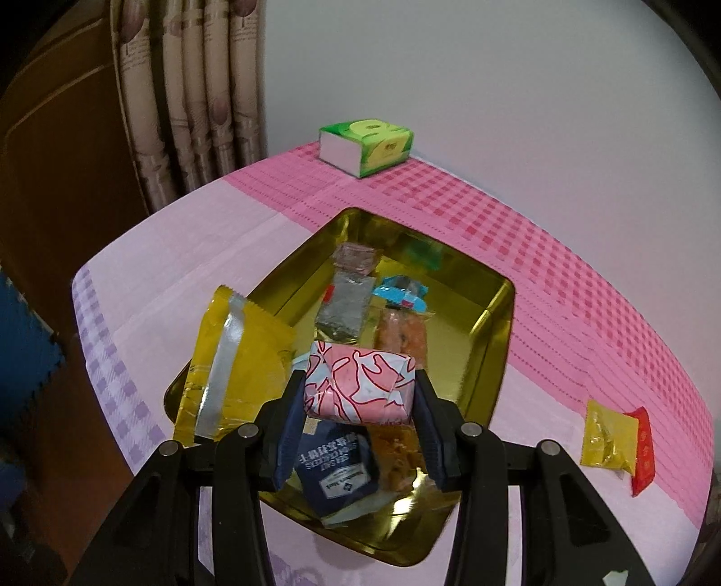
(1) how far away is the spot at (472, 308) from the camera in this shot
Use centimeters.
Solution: About 25.6 cm.
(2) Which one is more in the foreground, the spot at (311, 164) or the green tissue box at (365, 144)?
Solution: Closer: the green tissue box at (365, 144)
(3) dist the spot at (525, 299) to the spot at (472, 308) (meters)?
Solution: Straight line: 0.086 m.
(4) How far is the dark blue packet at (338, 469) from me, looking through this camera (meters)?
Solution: I'd say 0.147 m.
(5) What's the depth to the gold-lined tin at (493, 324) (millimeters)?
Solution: 226 mm or so.
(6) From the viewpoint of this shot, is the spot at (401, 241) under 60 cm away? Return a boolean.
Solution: true
